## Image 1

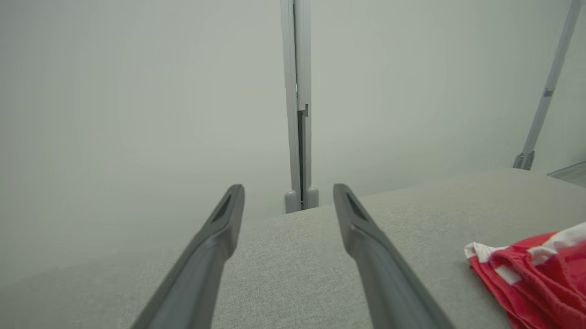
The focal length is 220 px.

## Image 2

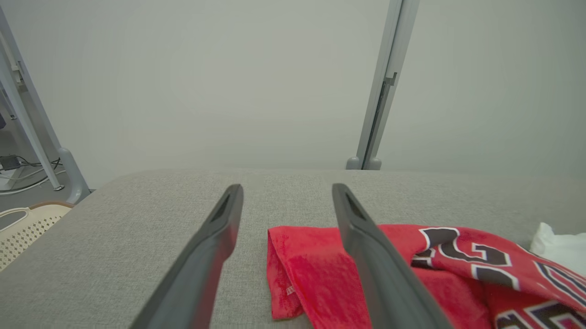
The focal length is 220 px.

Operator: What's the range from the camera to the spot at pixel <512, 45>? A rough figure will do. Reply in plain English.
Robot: About 567 mm.
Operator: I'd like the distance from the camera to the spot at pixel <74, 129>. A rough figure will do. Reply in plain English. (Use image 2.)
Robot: About 682 mm.
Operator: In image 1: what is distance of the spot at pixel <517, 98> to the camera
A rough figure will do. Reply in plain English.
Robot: Roughly 830 mm.
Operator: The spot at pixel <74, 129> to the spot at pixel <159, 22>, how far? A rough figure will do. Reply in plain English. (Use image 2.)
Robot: Approximately 448 mm.
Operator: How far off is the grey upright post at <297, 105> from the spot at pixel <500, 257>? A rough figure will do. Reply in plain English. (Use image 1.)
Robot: It comes to 538 mm.
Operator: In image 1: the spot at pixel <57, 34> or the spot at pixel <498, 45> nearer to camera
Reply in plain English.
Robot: The spot at pixel <57, 34> is nearer the lens.
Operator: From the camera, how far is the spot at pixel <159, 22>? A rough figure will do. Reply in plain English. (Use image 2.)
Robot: 541 mm or so.
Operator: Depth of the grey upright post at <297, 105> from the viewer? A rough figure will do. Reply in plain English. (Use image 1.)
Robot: Somewhere near 631 mm.
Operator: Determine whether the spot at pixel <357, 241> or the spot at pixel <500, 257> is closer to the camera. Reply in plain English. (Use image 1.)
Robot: The spot at pixel <357, 241> is closer.
